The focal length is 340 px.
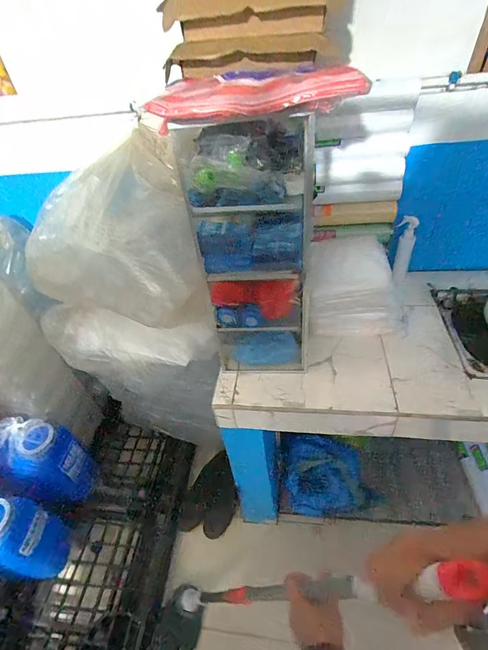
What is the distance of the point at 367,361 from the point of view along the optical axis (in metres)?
0.96

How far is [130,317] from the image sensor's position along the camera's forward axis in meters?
0.85

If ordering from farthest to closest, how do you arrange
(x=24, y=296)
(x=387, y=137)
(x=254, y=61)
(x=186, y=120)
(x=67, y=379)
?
(x=67, y=379) > (x=24, y=296) > (x=387, y=137) > (x=254, y=61) > (x=186, y=120)

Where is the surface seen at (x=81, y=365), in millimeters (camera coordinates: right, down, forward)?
(-534, 134, 1117)

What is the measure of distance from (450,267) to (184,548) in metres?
1.58

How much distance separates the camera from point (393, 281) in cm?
127.2

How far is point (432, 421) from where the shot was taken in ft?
2.70

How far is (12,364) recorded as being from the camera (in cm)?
123.4

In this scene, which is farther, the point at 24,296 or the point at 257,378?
the point at 24,296

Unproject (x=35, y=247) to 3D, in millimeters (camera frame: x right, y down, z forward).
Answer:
(-638, -237, 1042)

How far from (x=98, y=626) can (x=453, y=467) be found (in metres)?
1.53

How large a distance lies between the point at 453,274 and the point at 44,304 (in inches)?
59.31

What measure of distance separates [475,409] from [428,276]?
0.61m

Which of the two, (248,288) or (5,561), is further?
(5,561)

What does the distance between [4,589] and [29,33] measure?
2130 mm

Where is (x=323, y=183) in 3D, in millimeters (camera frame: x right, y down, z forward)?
(252, -446, 1074)

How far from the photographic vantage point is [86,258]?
0.84 metres

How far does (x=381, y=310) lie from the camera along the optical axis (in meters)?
0.99

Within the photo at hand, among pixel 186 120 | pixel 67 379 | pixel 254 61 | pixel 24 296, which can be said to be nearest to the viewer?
pixel 186 120

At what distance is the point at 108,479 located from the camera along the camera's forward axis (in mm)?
1520

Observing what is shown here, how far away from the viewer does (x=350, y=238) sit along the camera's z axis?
1.19 metres

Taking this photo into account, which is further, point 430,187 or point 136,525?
point 136,525

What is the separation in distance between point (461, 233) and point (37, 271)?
1.41 metres
